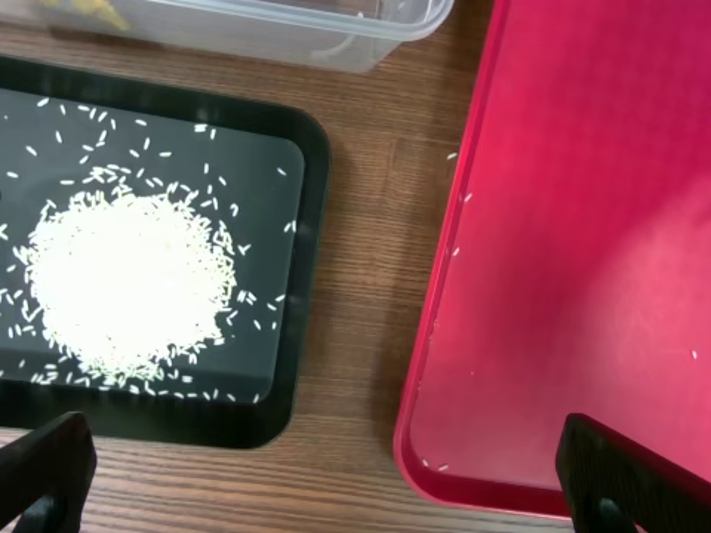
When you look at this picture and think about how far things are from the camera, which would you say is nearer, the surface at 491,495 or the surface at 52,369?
surface at 52,369
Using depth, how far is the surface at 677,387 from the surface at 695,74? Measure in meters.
0.216
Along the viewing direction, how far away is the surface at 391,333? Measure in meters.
0.312
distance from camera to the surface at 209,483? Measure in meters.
0.302
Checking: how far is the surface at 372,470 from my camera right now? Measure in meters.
0.321
